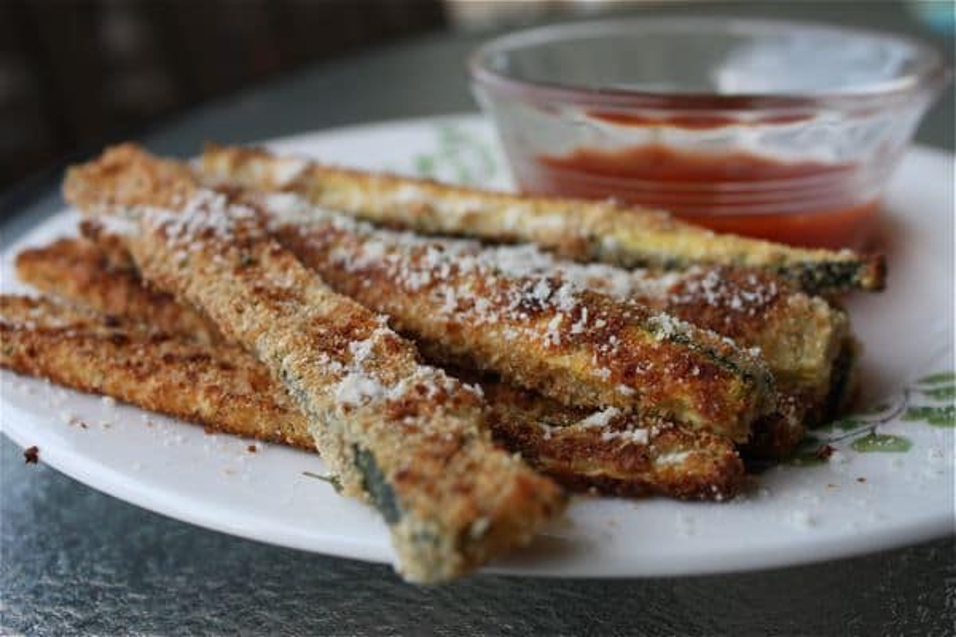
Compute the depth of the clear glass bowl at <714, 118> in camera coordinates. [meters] 0.288
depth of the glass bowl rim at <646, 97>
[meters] 0.289
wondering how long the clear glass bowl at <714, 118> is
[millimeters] 87
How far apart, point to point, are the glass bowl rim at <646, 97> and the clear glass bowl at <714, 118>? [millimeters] 14
